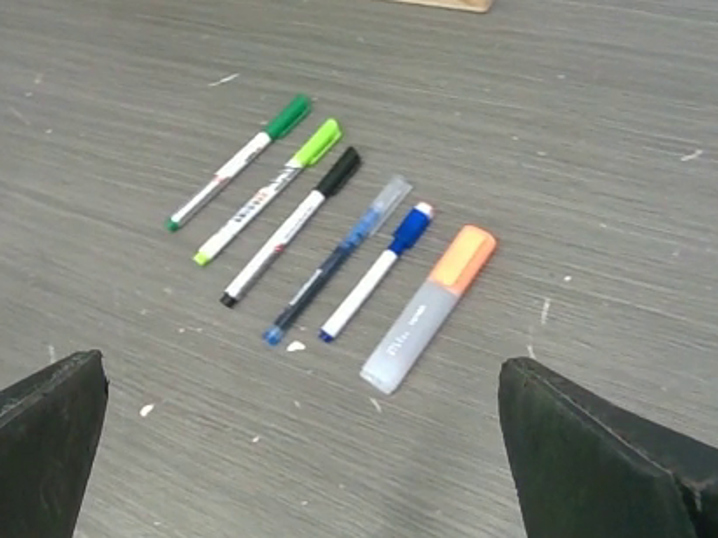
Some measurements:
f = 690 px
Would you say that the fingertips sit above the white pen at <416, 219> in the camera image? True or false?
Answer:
false
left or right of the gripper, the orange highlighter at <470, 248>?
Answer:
right
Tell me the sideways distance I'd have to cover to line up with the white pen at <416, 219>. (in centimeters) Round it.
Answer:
7 cm to the right
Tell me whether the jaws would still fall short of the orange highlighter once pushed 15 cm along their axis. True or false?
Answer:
true
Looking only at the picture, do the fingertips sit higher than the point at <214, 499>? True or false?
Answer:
true
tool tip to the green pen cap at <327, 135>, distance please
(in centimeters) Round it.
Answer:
36 cm
